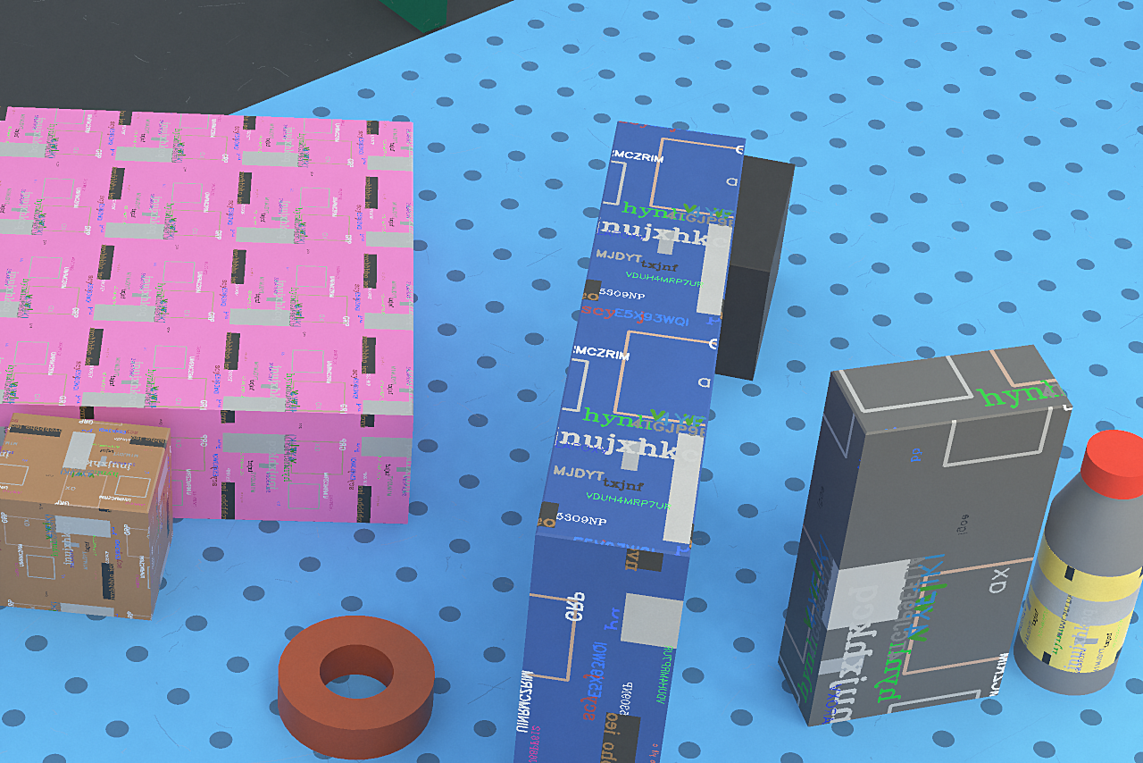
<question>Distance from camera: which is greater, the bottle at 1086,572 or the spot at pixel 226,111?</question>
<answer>the spot at pixel 226,111</answer>
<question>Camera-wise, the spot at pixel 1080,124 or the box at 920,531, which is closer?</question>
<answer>the box at 920,531</answer>
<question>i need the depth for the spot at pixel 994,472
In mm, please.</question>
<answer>approx. 1125 millimetres</answer>
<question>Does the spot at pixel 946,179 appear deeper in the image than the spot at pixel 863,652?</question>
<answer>yes</answer>
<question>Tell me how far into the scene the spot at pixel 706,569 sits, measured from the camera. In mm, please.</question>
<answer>approx. 1271 millimetres</answer>
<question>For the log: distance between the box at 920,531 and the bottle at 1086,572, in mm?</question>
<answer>approx. 91 millimetres</answer>
